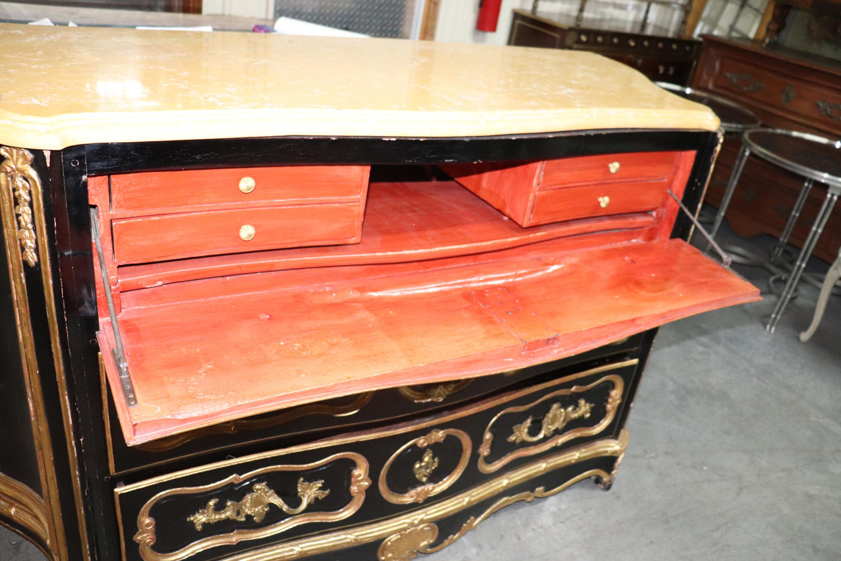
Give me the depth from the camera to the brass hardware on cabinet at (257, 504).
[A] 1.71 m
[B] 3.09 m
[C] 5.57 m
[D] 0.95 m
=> [A] 1.71 m
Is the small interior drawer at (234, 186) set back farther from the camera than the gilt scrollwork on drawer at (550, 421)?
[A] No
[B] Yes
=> [A] No
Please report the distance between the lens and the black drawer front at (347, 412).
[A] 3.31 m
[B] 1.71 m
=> [B] 1.71 m
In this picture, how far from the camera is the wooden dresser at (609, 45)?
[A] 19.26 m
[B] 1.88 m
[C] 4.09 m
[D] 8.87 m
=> [C] 4.09 m
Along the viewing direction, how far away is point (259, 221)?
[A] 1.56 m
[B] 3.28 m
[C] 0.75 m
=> [A] 1.56 m
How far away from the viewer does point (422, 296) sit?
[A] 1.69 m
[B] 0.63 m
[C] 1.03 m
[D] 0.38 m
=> [A] 1.69 m
